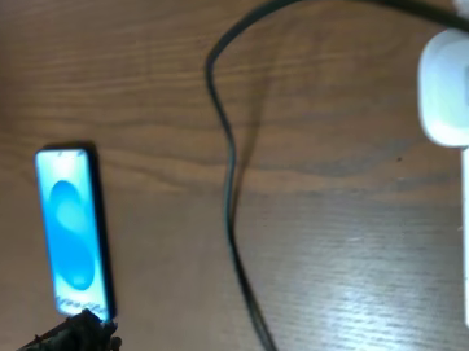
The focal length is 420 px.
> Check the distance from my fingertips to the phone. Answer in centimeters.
roughly 34 centimeters
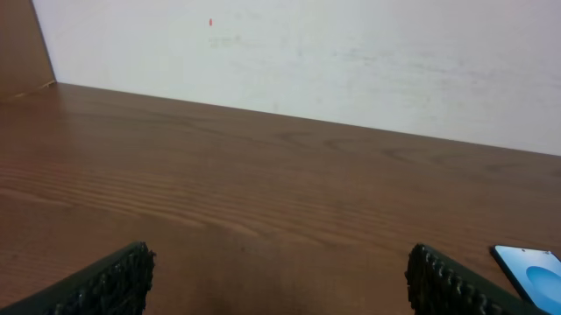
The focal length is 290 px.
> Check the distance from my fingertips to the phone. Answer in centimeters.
roughly 37 centimeters
